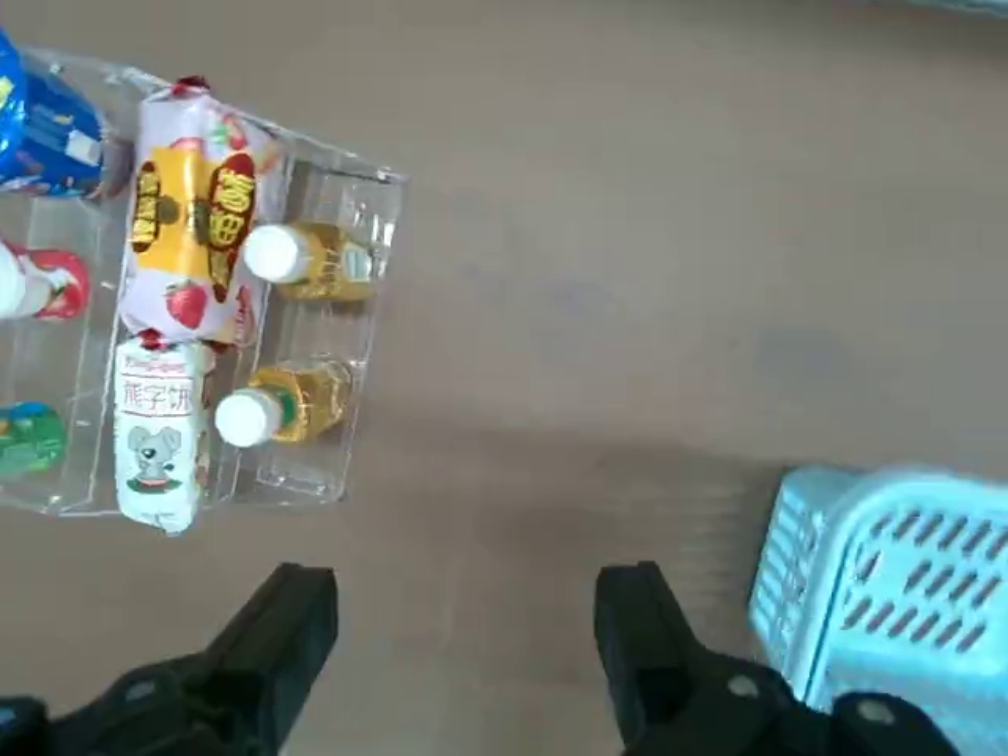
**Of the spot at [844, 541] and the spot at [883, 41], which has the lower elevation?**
The spot at [883, 41]

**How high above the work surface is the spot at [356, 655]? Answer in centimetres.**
Approximately 0.0 cm

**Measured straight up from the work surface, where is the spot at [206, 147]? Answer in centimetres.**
Approximately 16.4 cm

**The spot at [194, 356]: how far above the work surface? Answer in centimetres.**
Approximately 15.1 cm

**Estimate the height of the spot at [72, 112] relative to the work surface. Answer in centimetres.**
Approximately 21.3 cm

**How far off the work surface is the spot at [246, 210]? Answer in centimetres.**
Approximately 12.3 cm

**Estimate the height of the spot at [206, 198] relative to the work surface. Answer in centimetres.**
Approximately 15.9 cm

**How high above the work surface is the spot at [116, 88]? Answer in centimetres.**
Approximately 17.0 cm

